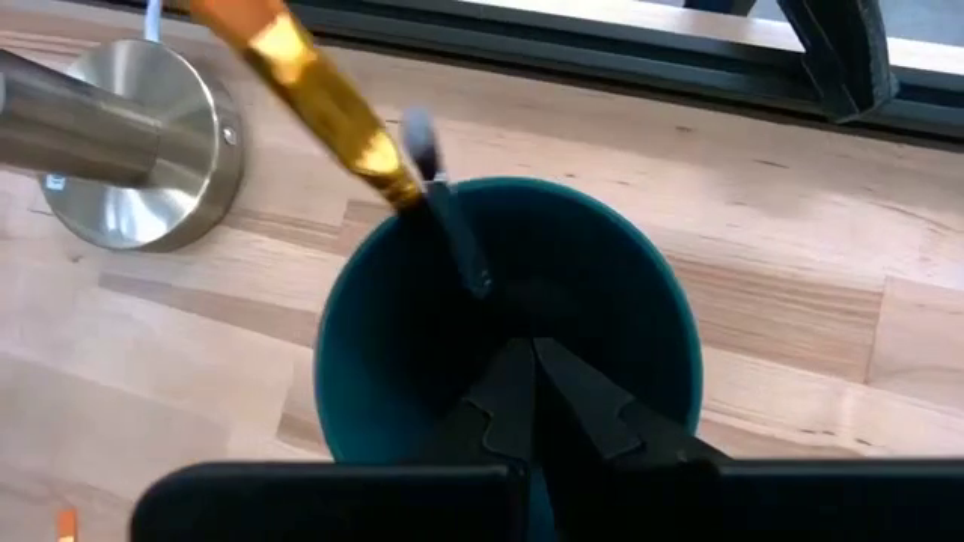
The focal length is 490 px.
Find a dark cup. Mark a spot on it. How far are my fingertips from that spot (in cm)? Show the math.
Where the fingertips would meet: pixel (539, 353), depth ≈ 10.9 cm
Dark cup: pixel (410, 337), depth ≈ 13.6 cm
Ahead = object depth - fingertip depth = 13.6 - 10.9 = 2.7 cm
Right of the fingertips ≈ -3.3 cm
Down from the fingertips ≈ 0.0 cm
Straight-line distance = √(ahead² + right² + down²) = √(2.7² + (-3.3)² + 0.0²) = 4.3 cm
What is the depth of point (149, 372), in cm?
22.9
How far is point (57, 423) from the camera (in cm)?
23.3
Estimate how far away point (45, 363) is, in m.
0.24
